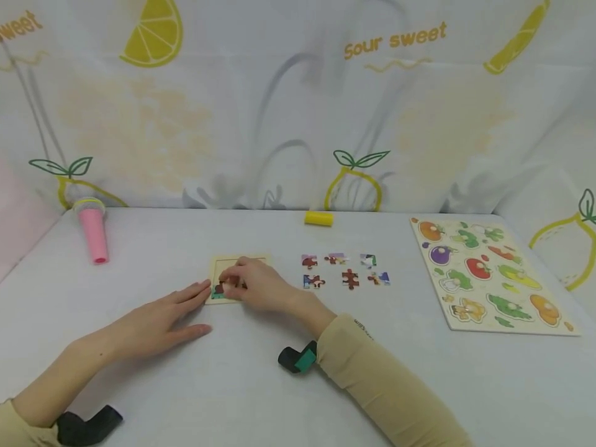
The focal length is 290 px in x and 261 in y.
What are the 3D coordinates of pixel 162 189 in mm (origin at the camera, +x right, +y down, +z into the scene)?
(-273, -75, 605)

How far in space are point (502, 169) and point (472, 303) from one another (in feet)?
1.08

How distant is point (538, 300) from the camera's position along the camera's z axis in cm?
48.0

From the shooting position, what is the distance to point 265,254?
1.827ft

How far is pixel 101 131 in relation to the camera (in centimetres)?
51.5

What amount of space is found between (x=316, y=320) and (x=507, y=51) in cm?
54.3

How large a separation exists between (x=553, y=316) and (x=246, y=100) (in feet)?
2.12

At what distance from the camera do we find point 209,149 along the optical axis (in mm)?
551

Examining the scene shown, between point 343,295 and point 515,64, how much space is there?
509 millimetres

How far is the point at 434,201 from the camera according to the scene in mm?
666

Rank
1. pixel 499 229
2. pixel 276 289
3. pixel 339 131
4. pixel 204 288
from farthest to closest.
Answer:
pixel 499 229
pixel 339 131
pixel 204 288
pixel 276 289

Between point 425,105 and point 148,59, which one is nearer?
point 148,59

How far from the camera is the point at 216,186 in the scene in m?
0.61

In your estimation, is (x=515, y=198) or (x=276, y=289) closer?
(x=276, y=289)

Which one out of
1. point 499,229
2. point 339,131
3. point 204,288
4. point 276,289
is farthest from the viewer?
point 499,229

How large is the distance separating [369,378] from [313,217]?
35.3 cm

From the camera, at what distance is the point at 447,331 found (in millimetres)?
445

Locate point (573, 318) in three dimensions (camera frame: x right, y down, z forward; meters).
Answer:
(0.452, 0.174, 0.455)

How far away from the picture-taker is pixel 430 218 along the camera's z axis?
650mm

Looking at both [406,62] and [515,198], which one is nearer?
[406,62]

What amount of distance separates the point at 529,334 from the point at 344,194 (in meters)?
0.43

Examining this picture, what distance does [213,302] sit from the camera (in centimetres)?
47.2

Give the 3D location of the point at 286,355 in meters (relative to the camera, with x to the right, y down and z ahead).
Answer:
(-0.015, 0.196, 0.392)
